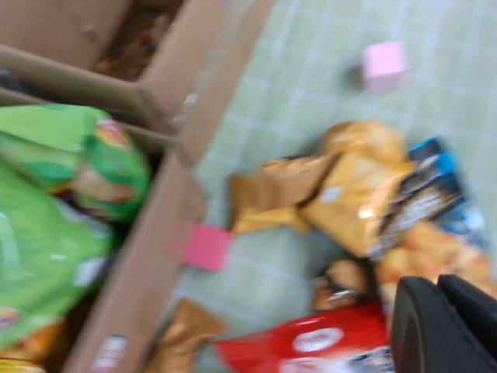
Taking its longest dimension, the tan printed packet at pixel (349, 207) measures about 0.095 meters.
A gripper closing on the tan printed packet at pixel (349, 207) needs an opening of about 0.065 meters.
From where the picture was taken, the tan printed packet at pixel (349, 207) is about 0.446 meters away.
